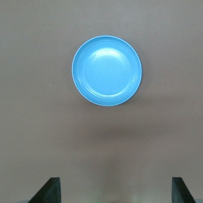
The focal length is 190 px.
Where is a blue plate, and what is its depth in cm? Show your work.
Pixel: (107, 70)
Edge pixels: (106, 35), (106, 106)
Size in the image = 106 - 35 = 71 px
Actual size ~ 19.7 cm
Depth = focal length * actual size / size in the image = 190 * 19.7 / 71 = 52.7 cm
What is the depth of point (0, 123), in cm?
60.1
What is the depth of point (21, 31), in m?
0.52
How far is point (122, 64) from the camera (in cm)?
54.5
